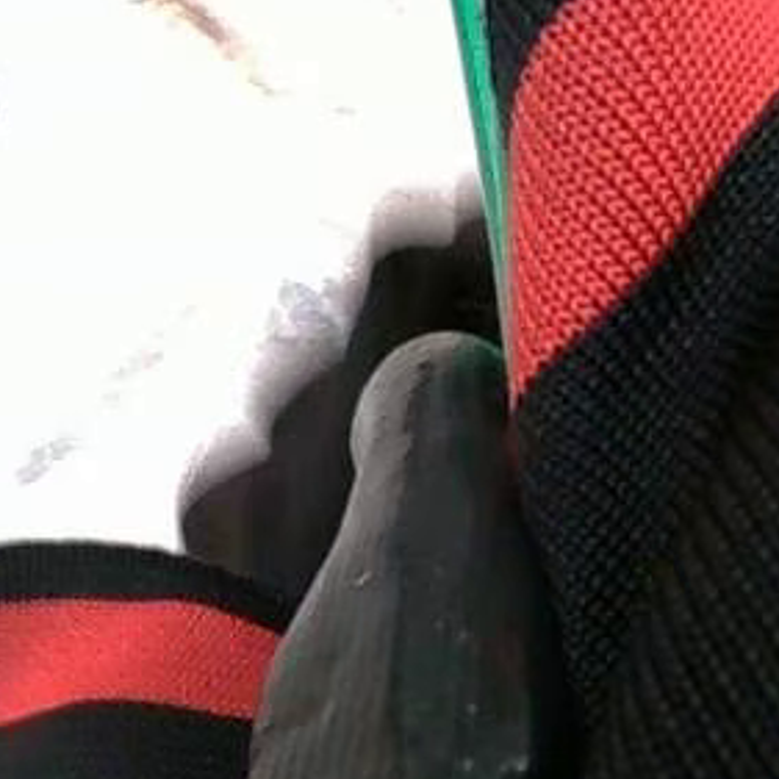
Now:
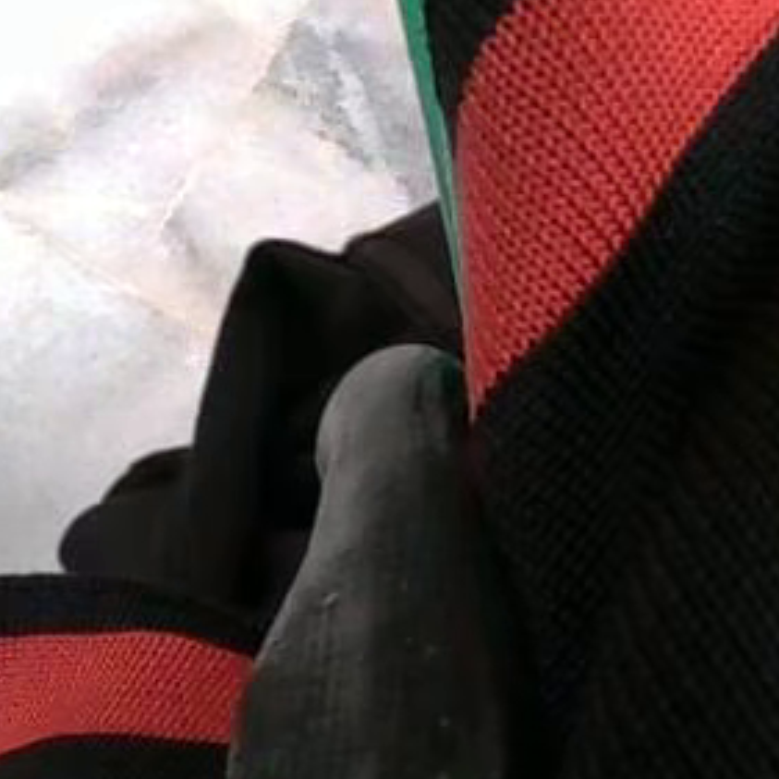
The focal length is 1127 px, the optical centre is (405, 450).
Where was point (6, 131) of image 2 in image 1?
[31, 425]
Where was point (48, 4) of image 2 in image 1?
[56, 302]
